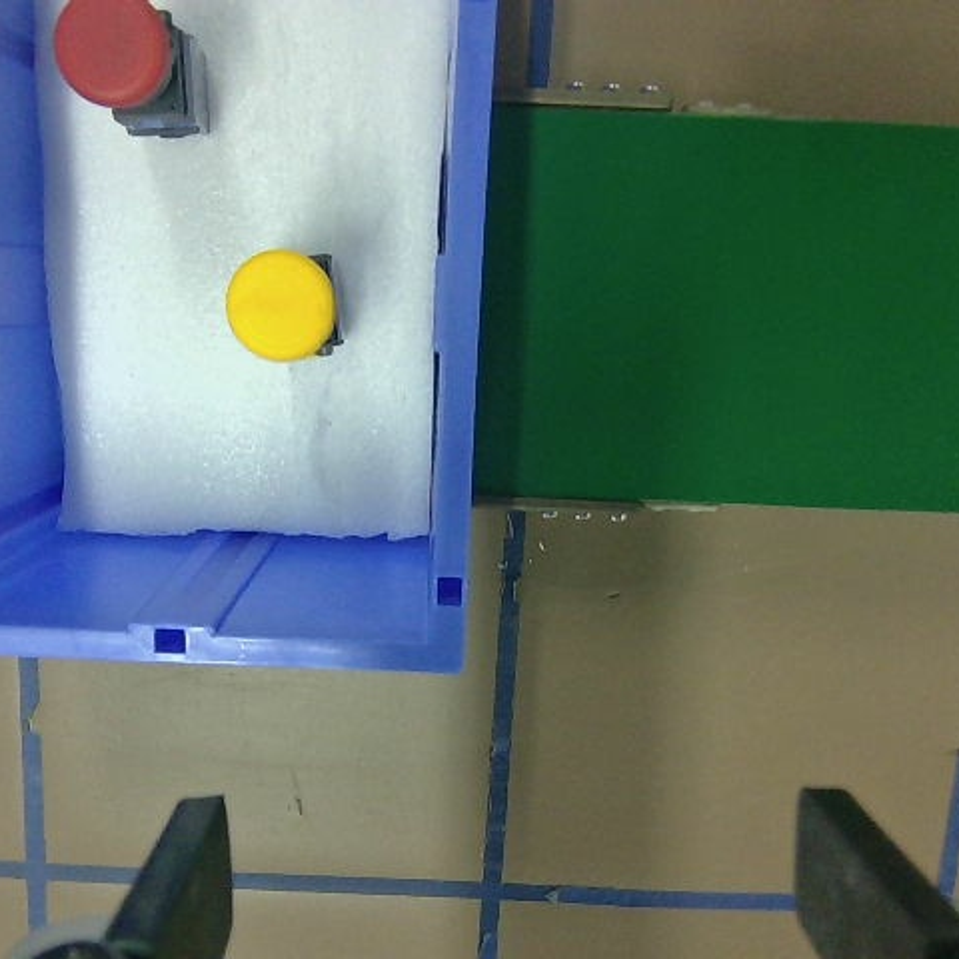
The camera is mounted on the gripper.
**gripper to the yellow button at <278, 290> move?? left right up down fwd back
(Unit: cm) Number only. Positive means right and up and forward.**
(-6.7, +10.5, +17.4)

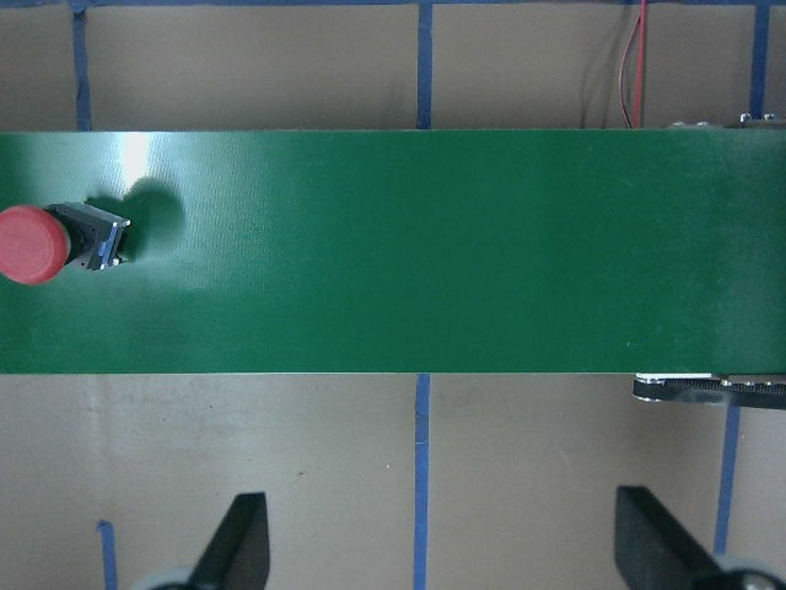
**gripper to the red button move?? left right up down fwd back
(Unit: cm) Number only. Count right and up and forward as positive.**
(-20.1, +7.1, +14.5)

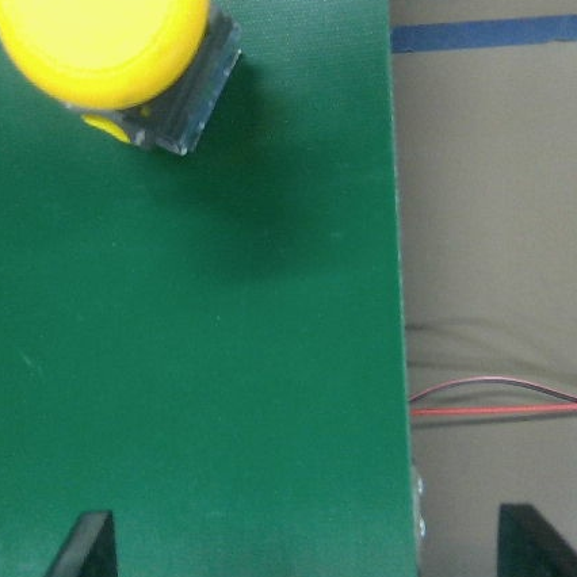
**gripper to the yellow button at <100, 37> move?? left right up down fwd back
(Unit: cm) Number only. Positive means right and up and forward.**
(-3.9, +10.7, -3.9)

